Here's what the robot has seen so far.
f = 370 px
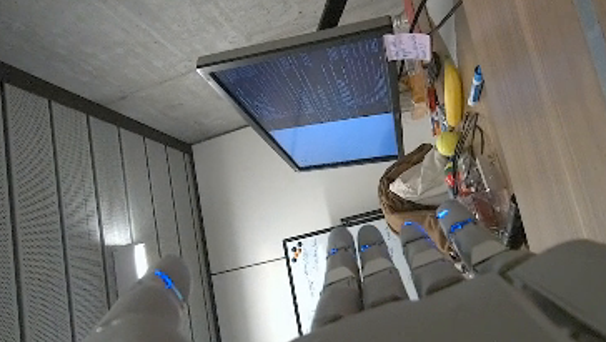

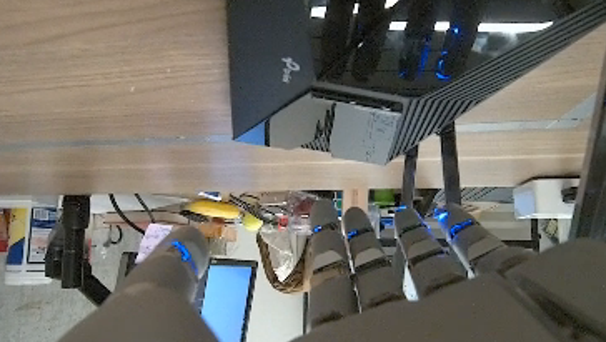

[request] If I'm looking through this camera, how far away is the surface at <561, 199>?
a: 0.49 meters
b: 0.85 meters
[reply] a: 0.49 meters
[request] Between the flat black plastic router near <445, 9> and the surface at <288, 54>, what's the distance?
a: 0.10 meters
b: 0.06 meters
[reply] b: 0.06 meters
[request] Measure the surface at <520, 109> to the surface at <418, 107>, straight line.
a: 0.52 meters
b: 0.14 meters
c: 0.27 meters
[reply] b: 0.14 meters
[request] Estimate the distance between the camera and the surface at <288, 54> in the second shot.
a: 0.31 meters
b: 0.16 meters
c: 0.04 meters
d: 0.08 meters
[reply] b: 0.16 meters
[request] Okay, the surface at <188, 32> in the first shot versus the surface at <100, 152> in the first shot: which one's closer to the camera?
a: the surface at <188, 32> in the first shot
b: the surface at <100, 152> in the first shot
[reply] a: the surface at <188, 32> in the first shot
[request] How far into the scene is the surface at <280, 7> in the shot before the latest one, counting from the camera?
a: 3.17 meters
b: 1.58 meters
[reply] b: 1.58 meters
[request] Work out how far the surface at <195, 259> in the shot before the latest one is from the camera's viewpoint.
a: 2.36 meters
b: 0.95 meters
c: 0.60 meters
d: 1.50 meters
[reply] a: 2.36 meters
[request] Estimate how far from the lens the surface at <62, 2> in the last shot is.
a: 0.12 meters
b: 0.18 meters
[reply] b: 0.18 meters
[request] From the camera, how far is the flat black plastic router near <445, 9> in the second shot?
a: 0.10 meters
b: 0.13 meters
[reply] b: 0.13 meters
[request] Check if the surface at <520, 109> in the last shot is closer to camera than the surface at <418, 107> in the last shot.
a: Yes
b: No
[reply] b: No
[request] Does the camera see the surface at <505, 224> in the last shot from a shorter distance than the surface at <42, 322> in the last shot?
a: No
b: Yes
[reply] a: No
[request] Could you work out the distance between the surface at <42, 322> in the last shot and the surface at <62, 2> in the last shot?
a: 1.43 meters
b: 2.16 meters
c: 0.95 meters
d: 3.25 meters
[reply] a: 1.43 meters
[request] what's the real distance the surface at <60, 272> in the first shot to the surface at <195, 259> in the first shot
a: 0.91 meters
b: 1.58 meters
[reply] a: 0.91 meters
